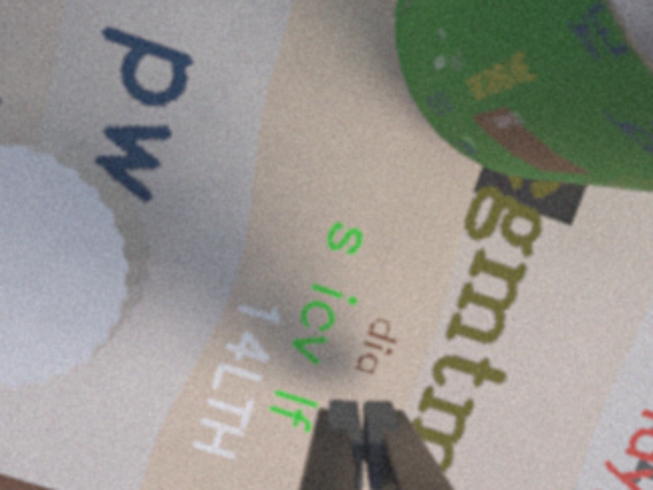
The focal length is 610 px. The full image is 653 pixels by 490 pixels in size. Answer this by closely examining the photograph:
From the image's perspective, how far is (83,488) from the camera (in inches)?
6.54

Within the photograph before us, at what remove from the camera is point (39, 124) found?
5.97 inches

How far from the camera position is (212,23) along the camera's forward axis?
14.8 cm

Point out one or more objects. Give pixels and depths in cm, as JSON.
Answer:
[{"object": "cap", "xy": [13, 261], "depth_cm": 13.9}]

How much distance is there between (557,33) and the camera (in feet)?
0.190

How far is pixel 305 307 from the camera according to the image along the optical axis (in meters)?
0.159

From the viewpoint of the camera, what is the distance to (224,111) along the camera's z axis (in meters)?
0.151

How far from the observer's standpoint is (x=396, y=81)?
0.150 meters

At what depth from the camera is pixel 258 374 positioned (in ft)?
0.530
